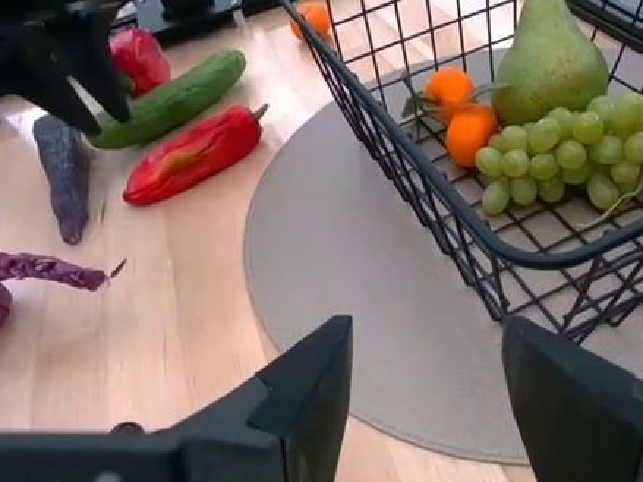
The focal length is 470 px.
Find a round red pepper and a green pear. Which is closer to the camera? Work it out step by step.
Round red pepper: pixel (138, 60), depth: about 43.4 cm
Green pear: pixel (549, 60), depth: about 27.8 cm
Compare the depths: 27.8 < 43.4
Closer to the camera: green pear
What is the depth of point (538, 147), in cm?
27.1
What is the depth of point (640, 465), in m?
0.058
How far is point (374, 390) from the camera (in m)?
0.243
